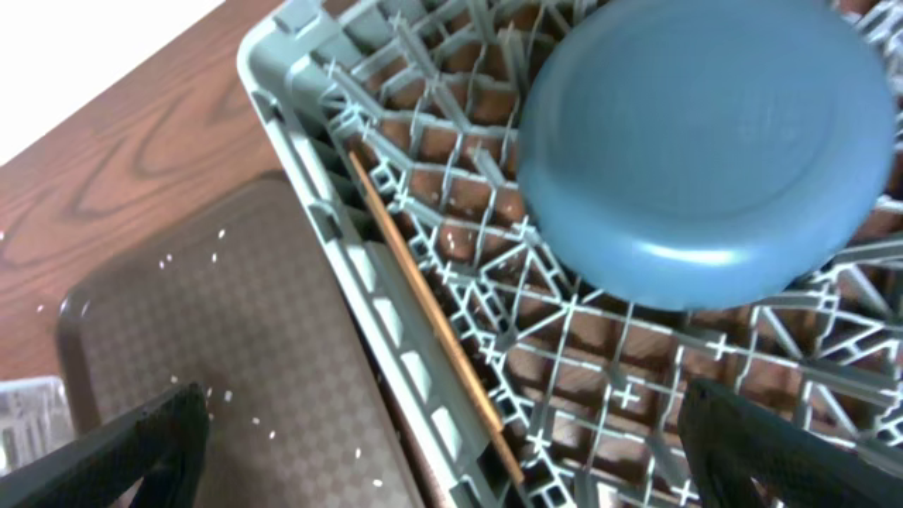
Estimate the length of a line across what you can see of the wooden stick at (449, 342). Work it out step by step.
Physical size ≈ 27.5 cm
Edge pixels: (351, 155), (522, 480)
Size in pixels = √((522 - 351)² + (480 - 155)²) = 367 px
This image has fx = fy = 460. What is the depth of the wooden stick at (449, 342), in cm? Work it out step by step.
Distance from the camera = focal length × physical size / size in pixels = 460 × 27.5 / 367 = 34.5 cm
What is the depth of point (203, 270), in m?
0.421
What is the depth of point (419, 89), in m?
0.377
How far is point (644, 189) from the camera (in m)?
0.236
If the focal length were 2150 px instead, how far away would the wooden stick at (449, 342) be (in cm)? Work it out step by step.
Distance from the camera = focal length × physical size / size in pixels = 2150 × 27.5 / 367 = 161.1 cm
